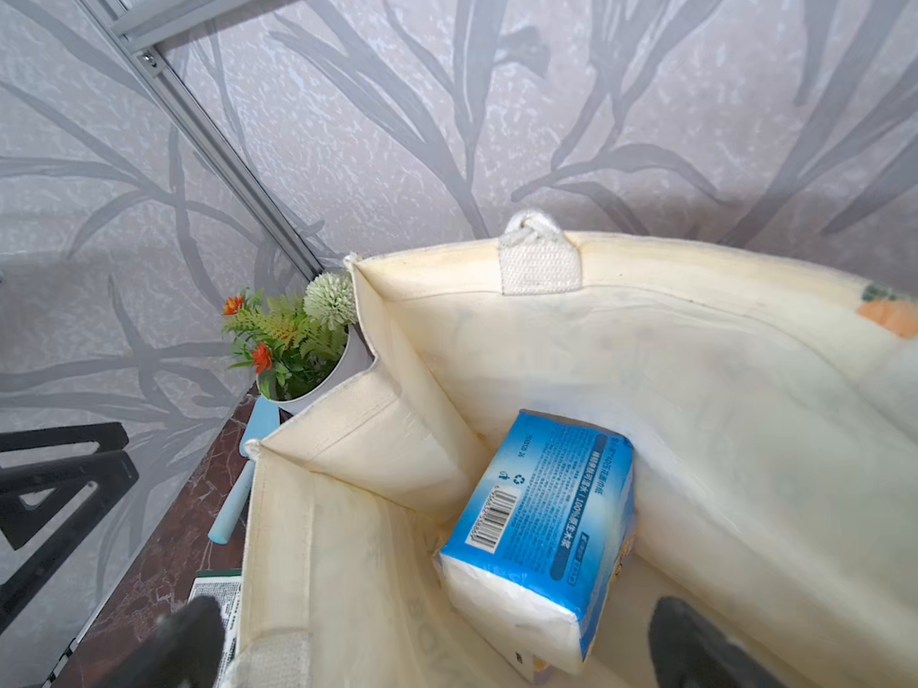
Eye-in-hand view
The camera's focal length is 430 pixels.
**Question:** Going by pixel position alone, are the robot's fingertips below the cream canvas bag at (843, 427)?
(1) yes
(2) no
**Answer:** (1) yes

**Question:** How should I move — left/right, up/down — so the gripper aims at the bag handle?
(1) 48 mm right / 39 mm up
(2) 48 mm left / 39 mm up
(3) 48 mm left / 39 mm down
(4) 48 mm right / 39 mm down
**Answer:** (1) 48 mm right / 39 mm up

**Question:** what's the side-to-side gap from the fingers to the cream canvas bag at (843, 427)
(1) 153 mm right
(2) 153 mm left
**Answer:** (1) 153 mm right

